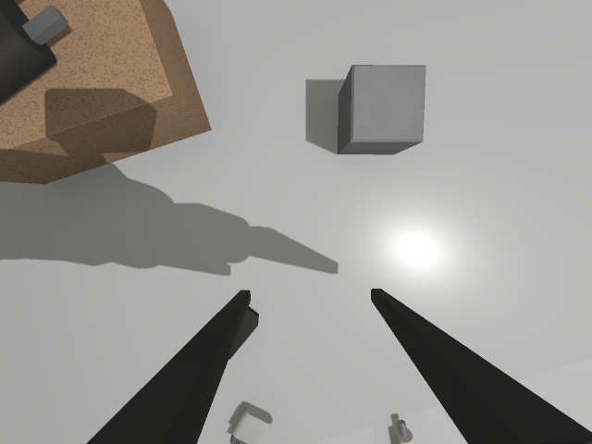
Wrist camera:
The range from the camera to the box at column 100, row 92 is eleven centimetres.
The plug at column 251, row 426 is at a depth of eighteen centimetres.
Point column 240, row 155 is farther from the camera than the block at column 381, row 109 by four centimetres.
Measured from the camera, point column 550, row 16 is seventeen centimetres away.
